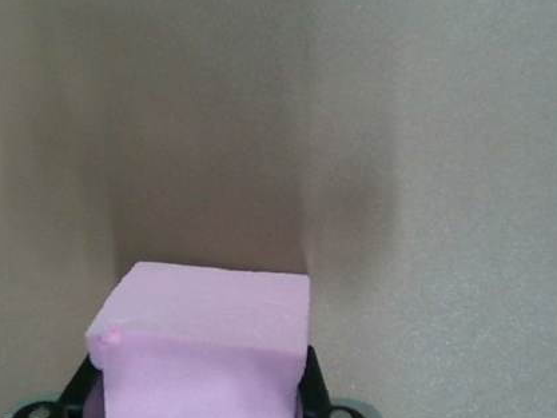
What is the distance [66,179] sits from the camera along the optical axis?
193mm

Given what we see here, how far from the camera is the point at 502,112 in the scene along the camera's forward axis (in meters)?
0.170

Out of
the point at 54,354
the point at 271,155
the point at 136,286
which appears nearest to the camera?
the point at 136,286

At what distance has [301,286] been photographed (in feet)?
0.564

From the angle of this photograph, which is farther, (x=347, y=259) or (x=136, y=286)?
(x=347, y=259)

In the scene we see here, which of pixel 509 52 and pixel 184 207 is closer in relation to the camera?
pixel 509 52

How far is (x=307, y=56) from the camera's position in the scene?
0.175 m

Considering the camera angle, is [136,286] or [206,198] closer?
[136,286]

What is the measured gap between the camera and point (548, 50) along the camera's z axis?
0.544 feet

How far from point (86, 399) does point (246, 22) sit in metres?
0.128

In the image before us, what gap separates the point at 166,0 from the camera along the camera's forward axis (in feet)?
0.584

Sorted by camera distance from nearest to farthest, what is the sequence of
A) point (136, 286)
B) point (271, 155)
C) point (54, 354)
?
point (136, 286)
point (271, 155)
point (54, 354)

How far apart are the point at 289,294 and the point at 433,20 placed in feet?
0.325

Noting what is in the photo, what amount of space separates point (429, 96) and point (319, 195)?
4.8 cm

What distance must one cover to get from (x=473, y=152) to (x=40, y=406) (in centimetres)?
14.6

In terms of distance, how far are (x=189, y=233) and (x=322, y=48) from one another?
0.081 metres

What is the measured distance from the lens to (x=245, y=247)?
18.8cm

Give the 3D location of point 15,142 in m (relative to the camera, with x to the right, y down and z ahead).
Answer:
(-0.103, -0.026, 0.193)

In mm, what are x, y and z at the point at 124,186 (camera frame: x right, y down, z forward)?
(-58, -9, 190)

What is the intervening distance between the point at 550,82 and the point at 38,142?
0.180m

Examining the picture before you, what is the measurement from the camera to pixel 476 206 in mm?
176

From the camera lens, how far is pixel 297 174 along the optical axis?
0.182 m

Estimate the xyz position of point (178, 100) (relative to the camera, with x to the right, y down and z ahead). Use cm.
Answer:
(-3.6, -3.9, 18.3)
